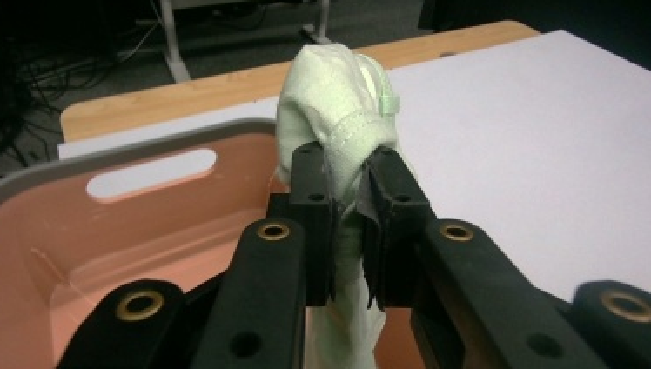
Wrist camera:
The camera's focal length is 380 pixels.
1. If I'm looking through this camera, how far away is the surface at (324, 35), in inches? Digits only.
80.2
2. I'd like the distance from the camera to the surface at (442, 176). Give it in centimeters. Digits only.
38.0
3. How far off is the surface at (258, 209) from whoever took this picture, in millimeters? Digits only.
315
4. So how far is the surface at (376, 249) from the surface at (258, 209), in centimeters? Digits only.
23.7
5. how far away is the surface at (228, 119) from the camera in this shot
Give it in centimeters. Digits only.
40.9
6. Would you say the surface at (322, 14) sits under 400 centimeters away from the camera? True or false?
True
